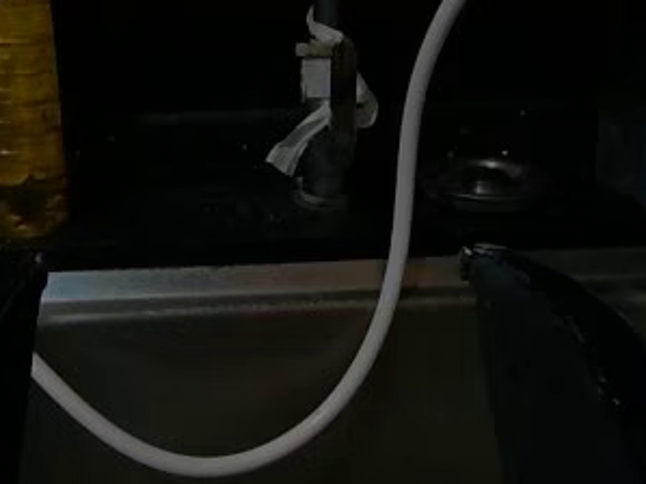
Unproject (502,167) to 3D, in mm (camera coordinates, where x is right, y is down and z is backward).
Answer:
(113, -49, -573)

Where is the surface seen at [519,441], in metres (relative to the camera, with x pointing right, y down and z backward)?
(0.020, 0.021, -0.097)

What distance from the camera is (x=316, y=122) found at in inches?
19.26

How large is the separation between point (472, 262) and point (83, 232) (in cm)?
43.7

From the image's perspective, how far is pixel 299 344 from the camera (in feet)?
1.694

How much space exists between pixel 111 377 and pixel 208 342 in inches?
2.38

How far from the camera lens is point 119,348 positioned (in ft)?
1.637

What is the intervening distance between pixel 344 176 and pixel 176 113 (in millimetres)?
121

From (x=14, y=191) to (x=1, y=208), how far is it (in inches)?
0.56

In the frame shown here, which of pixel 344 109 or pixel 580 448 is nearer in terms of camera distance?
pixel 580 448

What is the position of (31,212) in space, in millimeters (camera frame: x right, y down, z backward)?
(-178, -17, -510)

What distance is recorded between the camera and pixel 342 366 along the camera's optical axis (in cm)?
52.4

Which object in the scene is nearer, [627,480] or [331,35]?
[627,480]

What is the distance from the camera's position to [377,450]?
53.8 cm

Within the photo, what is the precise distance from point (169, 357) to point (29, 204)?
0.414 ft

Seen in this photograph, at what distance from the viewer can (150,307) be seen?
0.499 metres

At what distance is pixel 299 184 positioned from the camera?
557 millimetres

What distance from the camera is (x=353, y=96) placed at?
482 mm

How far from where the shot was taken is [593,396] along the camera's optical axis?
0.083m

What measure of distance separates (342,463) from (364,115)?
209 mm
